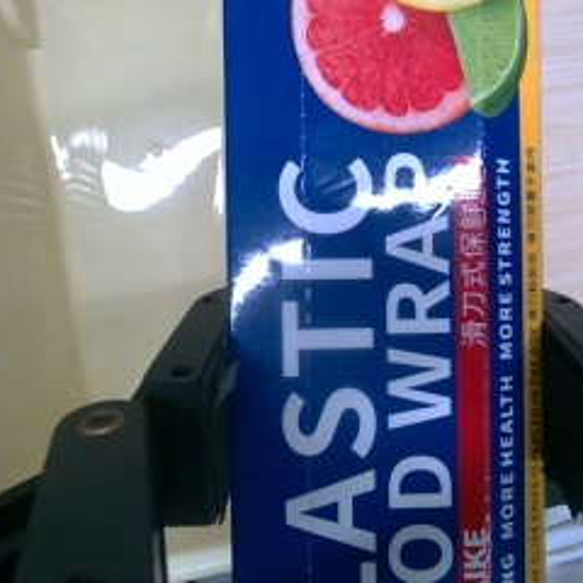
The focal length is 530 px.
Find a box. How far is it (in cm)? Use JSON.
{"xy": [382, 91], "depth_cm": 8.4}
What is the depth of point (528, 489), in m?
0.085
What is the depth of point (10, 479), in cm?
23.7
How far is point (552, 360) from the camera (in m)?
0.084
